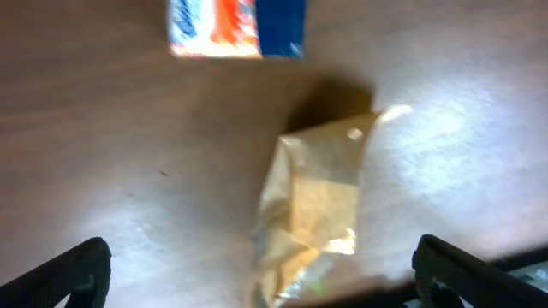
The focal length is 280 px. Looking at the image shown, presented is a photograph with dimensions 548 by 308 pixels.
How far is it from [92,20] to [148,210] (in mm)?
158

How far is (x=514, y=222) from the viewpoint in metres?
0.337

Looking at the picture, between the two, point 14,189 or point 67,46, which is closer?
point 67,46

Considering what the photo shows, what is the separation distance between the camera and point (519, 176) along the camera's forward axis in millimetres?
304

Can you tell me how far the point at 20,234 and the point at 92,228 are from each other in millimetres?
59

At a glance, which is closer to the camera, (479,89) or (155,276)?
(479,89)

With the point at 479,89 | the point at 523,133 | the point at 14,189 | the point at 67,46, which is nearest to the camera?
the point at 67,46

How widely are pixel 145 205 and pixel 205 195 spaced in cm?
5.5

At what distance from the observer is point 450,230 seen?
1.071 feet

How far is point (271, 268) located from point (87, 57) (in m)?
0.200

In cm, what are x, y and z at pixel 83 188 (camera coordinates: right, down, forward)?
(-16.3, 2.9, 23.6)

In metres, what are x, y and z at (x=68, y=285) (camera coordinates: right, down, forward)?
(-0.056, 0.035, 0.075)

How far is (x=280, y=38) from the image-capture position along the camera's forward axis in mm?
152

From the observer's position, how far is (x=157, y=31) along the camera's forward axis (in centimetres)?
19.3

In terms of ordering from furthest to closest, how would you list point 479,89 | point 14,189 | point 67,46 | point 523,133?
point 523,133, point 479,89, point 14,189, point 67,46

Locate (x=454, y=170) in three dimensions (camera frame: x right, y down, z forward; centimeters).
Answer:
(18.7, 1.7, 28.7)

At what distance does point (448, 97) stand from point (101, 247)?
0.910 feet

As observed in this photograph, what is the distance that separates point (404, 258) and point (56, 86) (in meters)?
0.386

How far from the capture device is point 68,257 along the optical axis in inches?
3.03

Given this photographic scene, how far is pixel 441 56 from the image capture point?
0.756 feet

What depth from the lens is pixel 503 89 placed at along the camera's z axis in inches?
9.95

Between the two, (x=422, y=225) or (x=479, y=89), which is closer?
(x=479, y=89)

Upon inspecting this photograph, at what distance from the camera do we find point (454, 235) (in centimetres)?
33.1
